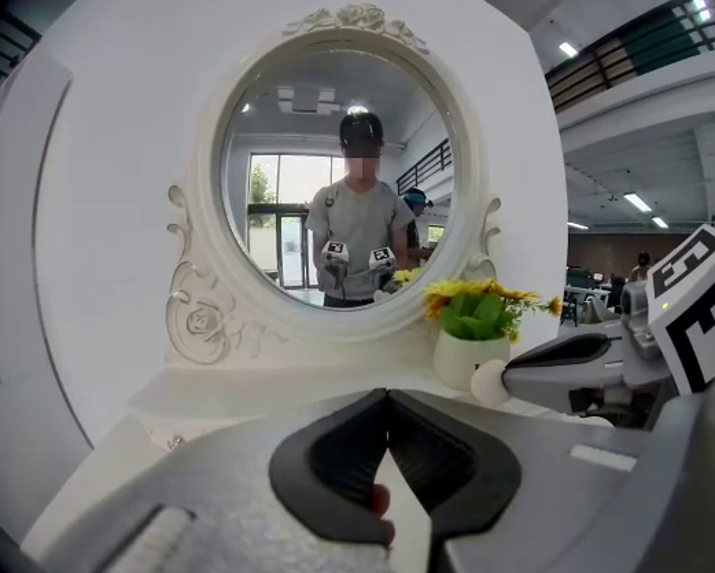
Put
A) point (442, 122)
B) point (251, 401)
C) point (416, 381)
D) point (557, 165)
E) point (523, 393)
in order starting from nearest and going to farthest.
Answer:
point (523, 393) < point (251, 401) < point (416, 381) < point (442, 122) < point (557, 165)

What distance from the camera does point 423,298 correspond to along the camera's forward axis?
34.9cm

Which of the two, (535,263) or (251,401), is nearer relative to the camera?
(251,401)

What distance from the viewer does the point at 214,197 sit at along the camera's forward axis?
0.291 metres

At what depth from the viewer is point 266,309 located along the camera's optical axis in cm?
32.3

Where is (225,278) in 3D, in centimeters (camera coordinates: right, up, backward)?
(-20.9, 1.3, -30.7)

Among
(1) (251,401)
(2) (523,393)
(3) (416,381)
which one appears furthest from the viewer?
(3) (416,381)

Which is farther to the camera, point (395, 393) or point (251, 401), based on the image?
point (251, 401)

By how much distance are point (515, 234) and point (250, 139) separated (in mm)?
588

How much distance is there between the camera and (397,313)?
35.1cm

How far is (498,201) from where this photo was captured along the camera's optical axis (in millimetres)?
346

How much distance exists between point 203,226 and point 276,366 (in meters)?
0.263

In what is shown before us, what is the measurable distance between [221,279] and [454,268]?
0.399m

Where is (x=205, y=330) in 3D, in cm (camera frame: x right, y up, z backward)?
(-25.7, -7.2, -31.1)

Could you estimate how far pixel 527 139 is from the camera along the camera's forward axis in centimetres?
37.4

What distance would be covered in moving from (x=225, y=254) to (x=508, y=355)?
1.519ft

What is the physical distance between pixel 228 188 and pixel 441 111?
0.447 meters

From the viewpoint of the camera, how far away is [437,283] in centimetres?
33.7

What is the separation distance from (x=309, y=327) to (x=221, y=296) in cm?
15.5

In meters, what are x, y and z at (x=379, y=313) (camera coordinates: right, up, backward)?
(0.037, -0.047, -0.352)

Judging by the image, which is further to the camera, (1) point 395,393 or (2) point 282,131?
(2) point 282,131

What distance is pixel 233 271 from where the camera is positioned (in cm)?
30.7

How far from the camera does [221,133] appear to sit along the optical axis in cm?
28.2
